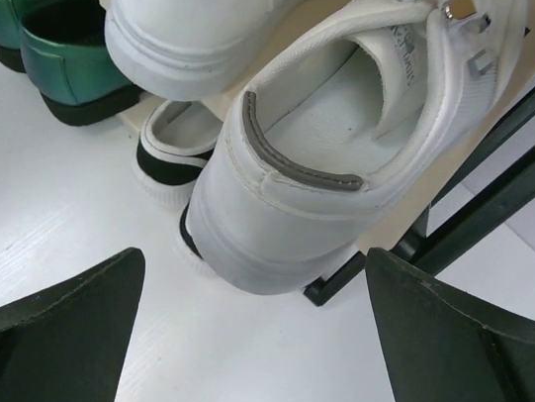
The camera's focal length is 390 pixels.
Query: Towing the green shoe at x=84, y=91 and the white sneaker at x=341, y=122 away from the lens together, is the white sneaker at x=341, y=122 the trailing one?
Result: yes
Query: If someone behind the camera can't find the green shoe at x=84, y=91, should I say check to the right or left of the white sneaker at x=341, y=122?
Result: left
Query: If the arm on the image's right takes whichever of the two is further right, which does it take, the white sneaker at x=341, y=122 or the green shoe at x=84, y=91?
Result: the white sneaker
